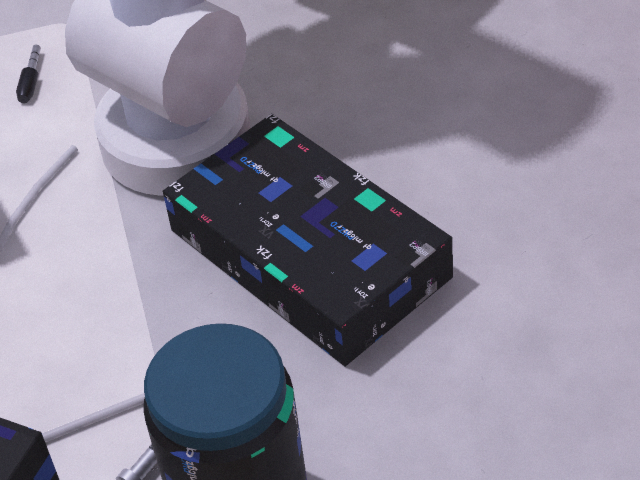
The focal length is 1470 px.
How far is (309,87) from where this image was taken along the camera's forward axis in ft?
3.539

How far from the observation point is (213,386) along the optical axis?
74.6 centimetres

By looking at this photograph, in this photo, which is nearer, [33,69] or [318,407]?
[318,407]

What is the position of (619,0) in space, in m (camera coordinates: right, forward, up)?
(0.227, 1.117, 0.182)

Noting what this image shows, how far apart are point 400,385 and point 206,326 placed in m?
0.170

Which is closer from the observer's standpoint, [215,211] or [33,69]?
[215,211]

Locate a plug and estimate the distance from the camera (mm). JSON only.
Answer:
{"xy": [28, 77], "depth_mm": 1090}

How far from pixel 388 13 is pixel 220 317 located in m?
0.312

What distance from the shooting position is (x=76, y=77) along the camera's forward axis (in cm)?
110.5

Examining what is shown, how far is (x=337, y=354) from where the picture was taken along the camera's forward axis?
90.5 cm

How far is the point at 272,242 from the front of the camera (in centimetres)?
92.6

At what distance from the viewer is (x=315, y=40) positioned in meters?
1.113

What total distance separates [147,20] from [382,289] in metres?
0.228

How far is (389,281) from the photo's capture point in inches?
35.34

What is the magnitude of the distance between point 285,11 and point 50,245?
0.912 feet

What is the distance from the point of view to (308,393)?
0.897m

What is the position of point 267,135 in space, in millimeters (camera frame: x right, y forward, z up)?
(-35, 990, 70)
